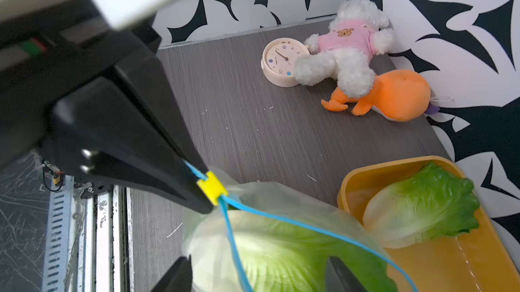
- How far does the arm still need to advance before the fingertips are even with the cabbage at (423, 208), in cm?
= 21.2
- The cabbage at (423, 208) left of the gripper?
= no
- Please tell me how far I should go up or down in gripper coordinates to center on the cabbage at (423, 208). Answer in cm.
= down by 16.1
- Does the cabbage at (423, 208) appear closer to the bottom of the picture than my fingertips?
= no
